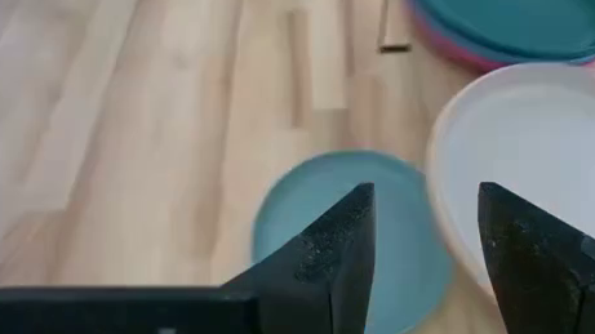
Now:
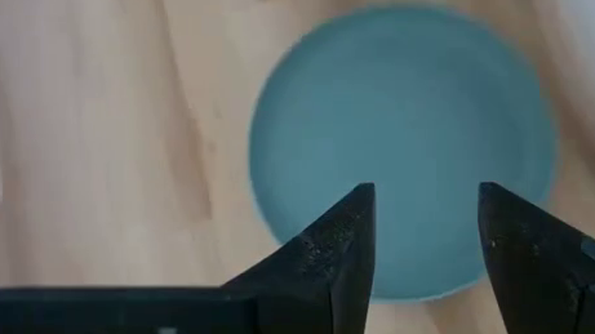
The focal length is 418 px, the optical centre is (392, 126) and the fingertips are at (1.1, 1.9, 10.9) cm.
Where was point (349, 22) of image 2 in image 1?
[343, 155]
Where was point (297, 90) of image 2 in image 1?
[298, 191]
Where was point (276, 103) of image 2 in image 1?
[282, 198]
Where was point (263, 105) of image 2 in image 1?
[272, 196]
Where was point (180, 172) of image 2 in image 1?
[200, 223]
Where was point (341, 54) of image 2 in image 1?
[333, 175]
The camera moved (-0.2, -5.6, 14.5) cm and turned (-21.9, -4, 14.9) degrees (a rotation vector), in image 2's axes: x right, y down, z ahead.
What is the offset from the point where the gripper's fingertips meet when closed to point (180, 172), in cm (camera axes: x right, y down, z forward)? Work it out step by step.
In image 1: (200, 223)
Lens distortion: small
With the camera's turn undone = (200, 223) rotated by (21.9, 4, -14.9) degrees = (249, 102)
Shift in y = 102 - 172 = -70 px
Pixels from centre = 102 - 126 = -24 px
Depth = (focal length × move down - pixels from centre × move ahead) / shift = (418 × (-5.6) - (-24) × 14.5) / (-70) = (-2340.8 - (-348)) / (-70) = -1992.8 / (-70) = 28.5 cm
Right of the camera = (x - centre x) × depth / focal length = (180 - 392) × 28.5 / 418 = -14.5 cm
Down from the camera = (y - centre y) × depth / focal length = (172 - 126) × 28.5 / 418 = 3.1 cm
Offset = (right, down, depth) - fingertips = (-14.5, 3.1, 28.5) - (1.1, 1.9, 10.9) = (-15.6, 1.2, 17.6) cm
Would closing now pinch that exact spot? no
